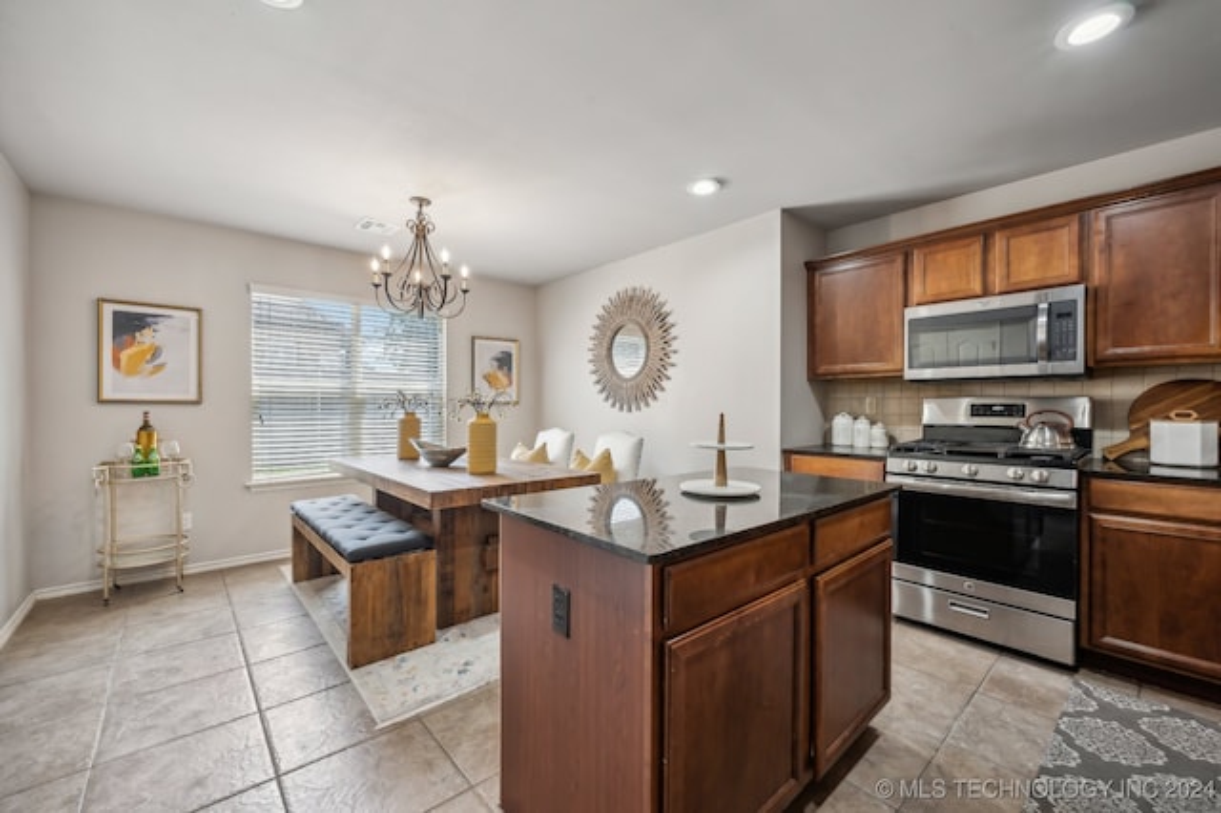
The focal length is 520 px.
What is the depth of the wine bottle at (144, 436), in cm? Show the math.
Edge pixels: (146, 410), (146, 461)
Real size ≈ 33.0 cm
Size in the image = 461 − 410 = 51 px
Depth = focal length × real size ÷ size in the image = 520 × 33.0 ÷ 51 = 336.5 cm
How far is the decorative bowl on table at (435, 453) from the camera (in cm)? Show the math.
Edge pixels: (410, 442), (465, 452)
Real size ≈ 34.7 cm
Size in the image = √((465 − 410)² + (452 − 442)²) = 56 px
Depth = focal length × real size ÷ size in the image = 520 × 34.7 ÷ 56 = 322.2 cm
